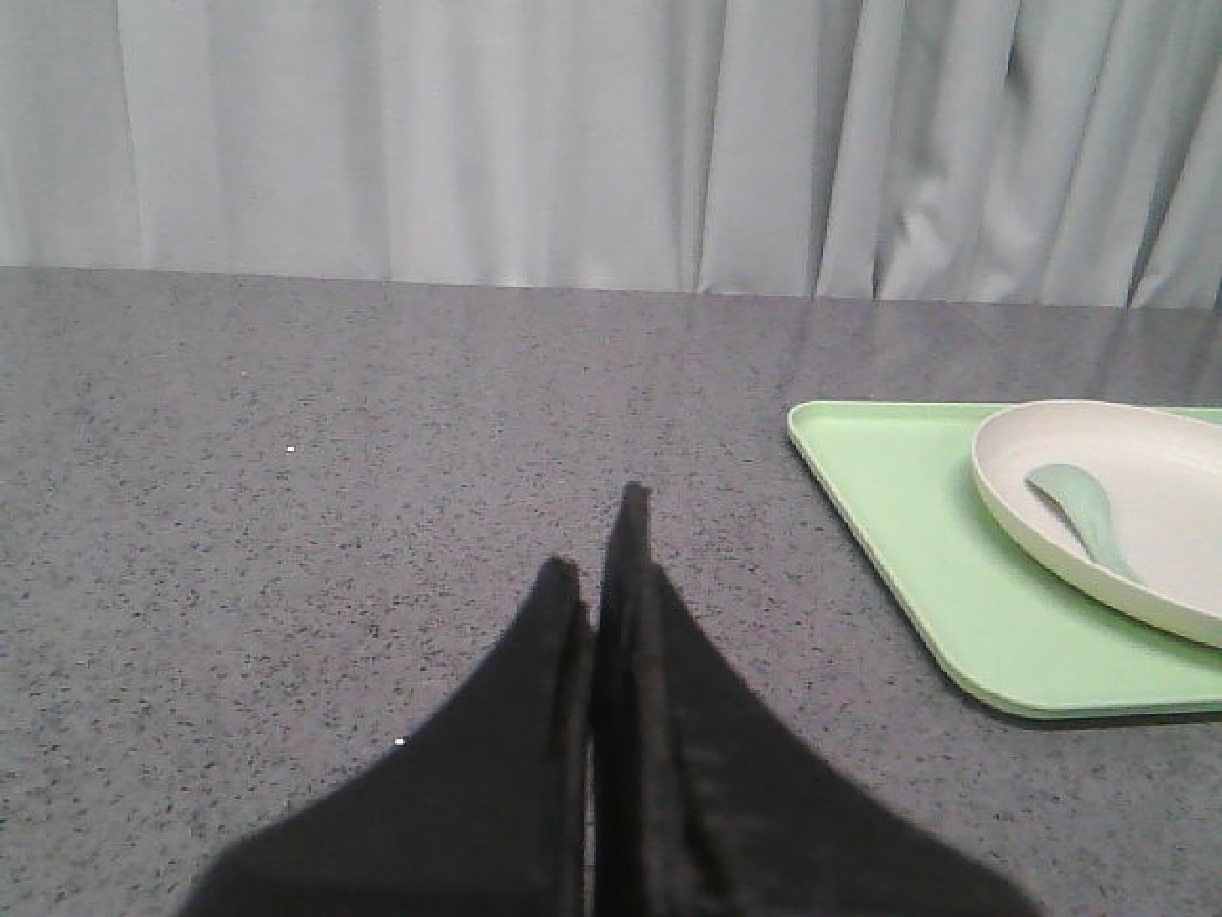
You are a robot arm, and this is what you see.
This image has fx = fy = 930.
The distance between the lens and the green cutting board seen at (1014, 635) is 42.4 centimeters.
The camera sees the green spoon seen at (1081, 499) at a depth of 51.1 centimeters.
